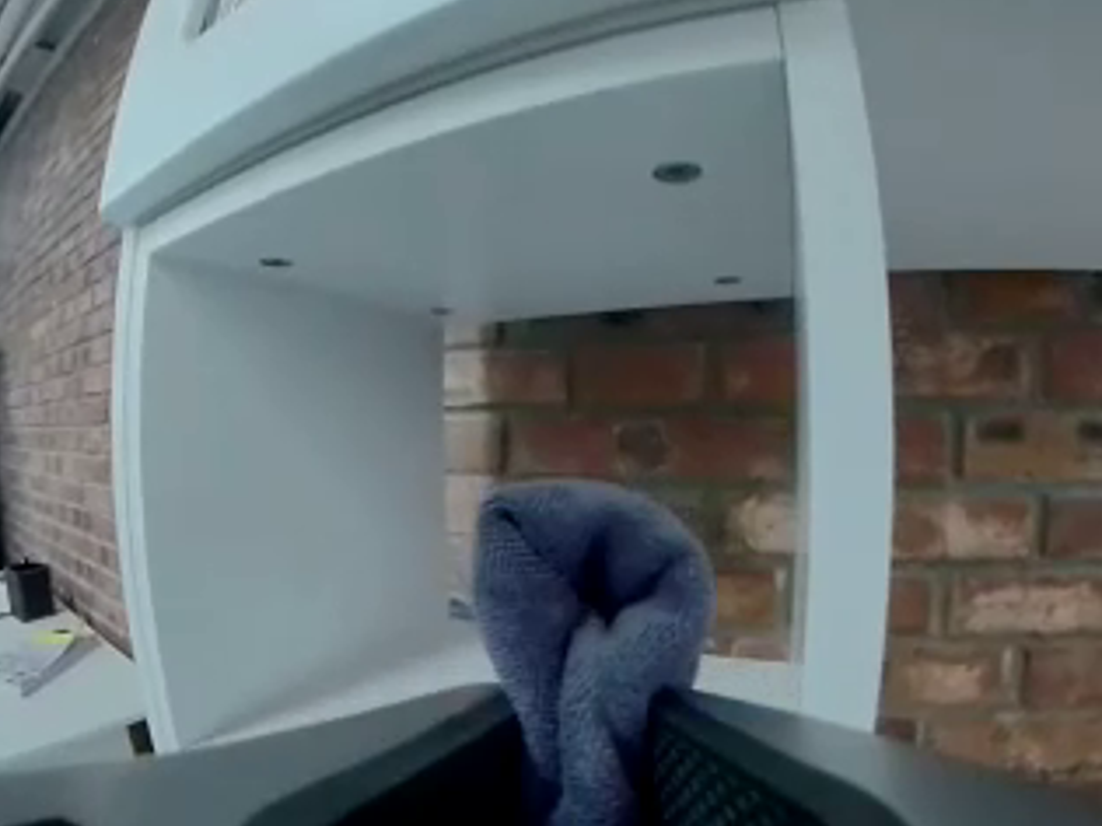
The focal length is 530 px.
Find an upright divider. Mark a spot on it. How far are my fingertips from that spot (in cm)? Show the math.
Where the fingertips would meet: pixel (568, 683), depth ≈ 10.7 cm
Upright divider: pixel (841, 390), depth ≈ 9.4 cm
Forward = object depth − fingertip depth = 9.4 − 10.7 = -1.3 cm
Right of the fingertips ≈ 5.2 cm
Down from the fingertips ≈ -6.1 cm
Straight-line distance = √(forward² + right² + down²) = √((-1.3)² + 5.2² + (-6.1)²) = 8.1 cm
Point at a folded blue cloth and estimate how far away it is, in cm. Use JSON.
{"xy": [596, 663], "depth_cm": 9.6}
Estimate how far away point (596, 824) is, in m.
0.093
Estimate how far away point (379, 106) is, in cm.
13.4
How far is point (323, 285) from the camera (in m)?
0.260
